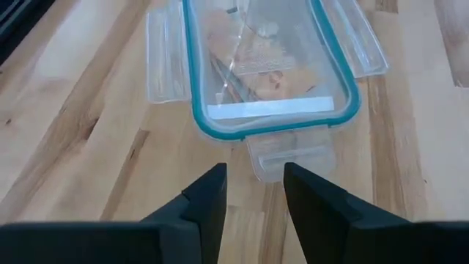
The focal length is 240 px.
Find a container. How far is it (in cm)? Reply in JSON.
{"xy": [256, 57], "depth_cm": 27.1}
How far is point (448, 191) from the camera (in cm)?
20.2
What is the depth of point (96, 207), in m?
0.199
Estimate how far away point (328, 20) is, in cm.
29.8
